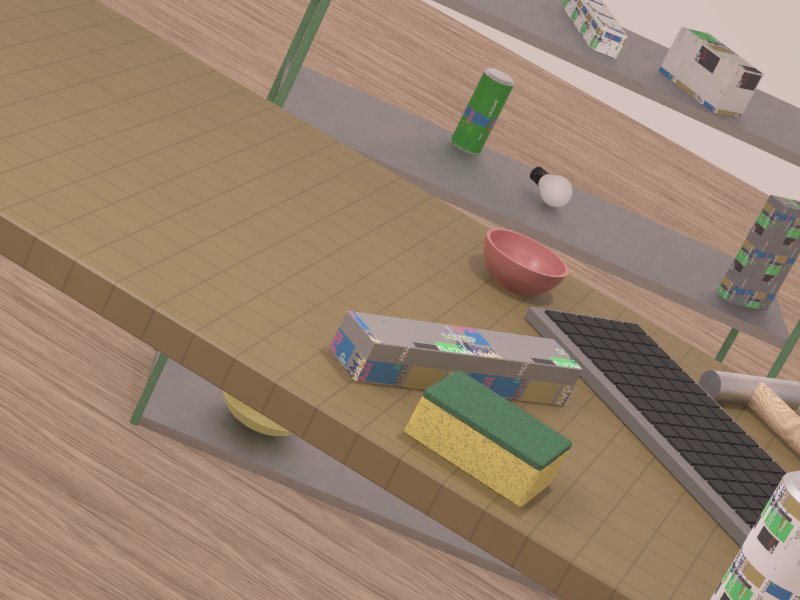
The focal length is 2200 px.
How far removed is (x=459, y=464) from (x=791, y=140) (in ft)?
6.103

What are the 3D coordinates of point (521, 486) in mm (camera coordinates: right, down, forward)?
(87, 133, 1566)

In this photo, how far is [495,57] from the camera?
633.3 cm

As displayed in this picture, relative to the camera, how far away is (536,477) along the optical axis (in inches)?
61.49

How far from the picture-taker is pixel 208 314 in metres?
1.631

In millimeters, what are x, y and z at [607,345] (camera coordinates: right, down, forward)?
(178, 39, 1886)

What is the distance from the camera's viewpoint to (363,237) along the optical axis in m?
1.908

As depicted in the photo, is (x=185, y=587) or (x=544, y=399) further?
(x=185, y=587)

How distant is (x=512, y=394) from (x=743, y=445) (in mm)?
223

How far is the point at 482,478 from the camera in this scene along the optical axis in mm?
1577

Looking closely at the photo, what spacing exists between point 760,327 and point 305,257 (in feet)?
5.564

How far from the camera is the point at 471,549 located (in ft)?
11.665

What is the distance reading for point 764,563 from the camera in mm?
1504

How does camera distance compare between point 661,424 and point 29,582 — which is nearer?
point 661,424

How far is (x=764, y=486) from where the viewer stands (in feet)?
5.779

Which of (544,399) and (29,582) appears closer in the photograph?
(544,399)

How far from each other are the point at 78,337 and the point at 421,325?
6.665 feet
